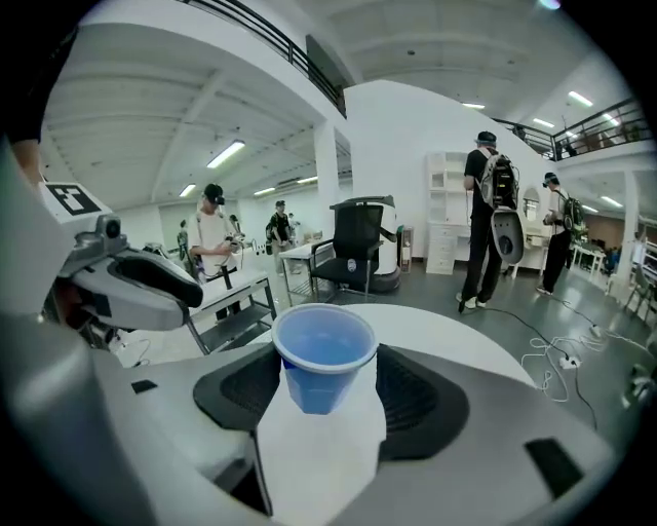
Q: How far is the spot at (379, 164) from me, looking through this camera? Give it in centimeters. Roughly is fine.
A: 233 centimeters
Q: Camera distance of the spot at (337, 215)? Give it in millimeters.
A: 1608 millimeters
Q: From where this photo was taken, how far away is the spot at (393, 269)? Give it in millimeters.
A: 1669 millimeters
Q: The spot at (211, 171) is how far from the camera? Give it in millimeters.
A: 2870 millimeters
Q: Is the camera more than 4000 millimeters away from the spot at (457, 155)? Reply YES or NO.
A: NO
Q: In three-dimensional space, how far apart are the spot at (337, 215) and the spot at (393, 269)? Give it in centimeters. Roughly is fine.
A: 87 centimeters
